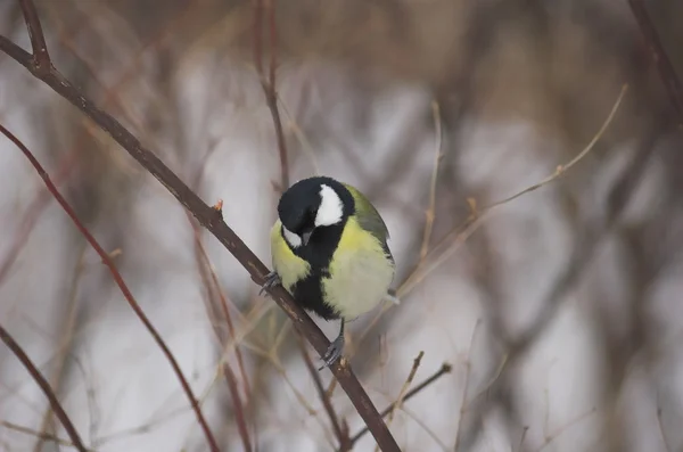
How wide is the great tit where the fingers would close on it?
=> 6.3 centimeters
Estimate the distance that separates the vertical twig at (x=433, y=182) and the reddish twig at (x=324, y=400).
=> 11.3 centimeters
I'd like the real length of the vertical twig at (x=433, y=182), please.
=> 7.6 centimeters
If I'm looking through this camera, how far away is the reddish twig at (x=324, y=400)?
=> 46.3 centimeters
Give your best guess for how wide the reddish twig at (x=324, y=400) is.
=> 0.4 centimeters
